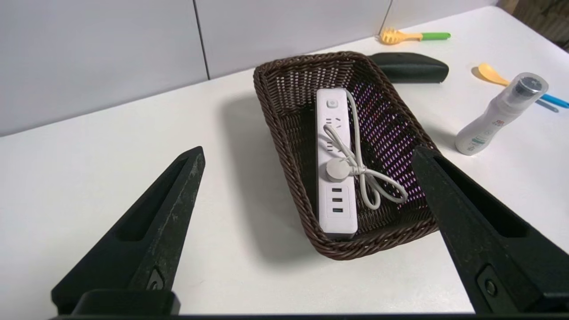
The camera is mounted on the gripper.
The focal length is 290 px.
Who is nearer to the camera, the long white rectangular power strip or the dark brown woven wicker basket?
long white rectangular power strip
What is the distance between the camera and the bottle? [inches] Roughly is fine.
15
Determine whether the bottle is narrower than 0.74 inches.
no
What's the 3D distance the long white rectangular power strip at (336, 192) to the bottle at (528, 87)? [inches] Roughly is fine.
11
